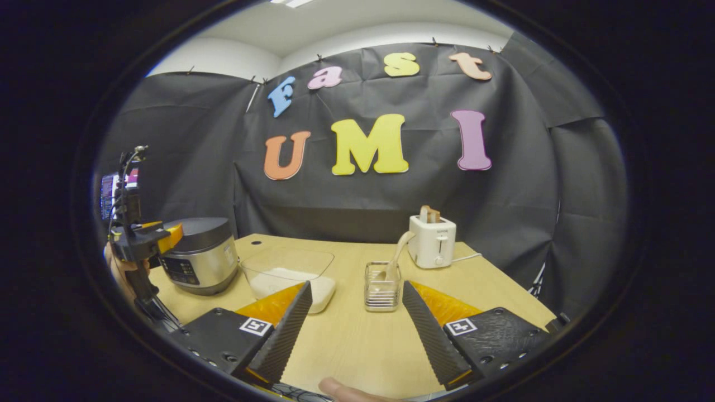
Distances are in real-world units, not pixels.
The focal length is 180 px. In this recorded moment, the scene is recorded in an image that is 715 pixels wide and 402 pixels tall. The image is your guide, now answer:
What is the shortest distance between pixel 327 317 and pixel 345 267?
0.260m

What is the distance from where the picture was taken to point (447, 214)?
708 mm

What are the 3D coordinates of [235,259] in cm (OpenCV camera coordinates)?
(-33.3, 13.2, 42.3)

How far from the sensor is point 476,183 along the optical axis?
2.077 feet

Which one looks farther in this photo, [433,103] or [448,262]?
[433,103]

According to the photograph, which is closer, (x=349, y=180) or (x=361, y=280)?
(x=361, y=280)

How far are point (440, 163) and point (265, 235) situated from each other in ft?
3.244

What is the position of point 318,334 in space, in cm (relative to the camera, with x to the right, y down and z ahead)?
(-6.4, 23.7, 26.2)

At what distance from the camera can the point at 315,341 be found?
0.240m

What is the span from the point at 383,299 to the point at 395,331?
0.292ft

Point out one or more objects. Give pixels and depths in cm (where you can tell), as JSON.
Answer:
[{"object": "wooden table", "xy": [362, 340], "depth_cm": 24.7}, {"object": "white toaster", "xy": [432, 241], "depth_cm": 51.6}, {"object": "cooker", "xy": [201, 254], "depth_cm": 29.6}, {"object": "wooden spoon", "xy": [397, 251]}, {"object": "wire chopstick holder", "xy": [382, 287]}]

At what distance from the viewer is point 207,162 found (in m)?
0.875

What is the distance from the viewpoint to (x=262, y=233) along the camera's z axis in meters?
1.048

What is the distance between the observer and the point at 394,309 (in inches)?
13.16

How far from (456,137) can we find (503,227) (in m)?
0.487

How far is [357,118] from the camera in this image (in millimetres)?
781

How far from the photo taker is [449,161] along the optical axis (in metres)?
0.652

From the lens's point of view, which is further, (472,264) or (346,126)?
(346,126)
